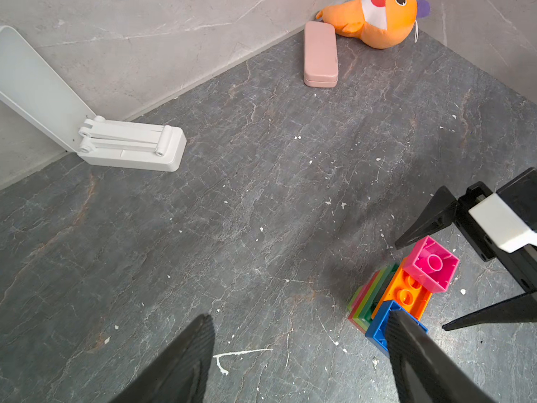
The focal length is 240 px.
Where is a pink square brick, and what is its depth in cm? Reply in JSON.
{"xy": [431, 264], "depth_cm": 21.0}
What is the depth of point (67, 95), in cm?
32.8
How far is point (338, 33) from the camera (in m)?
0.558
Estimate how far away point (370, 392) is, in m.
0.283
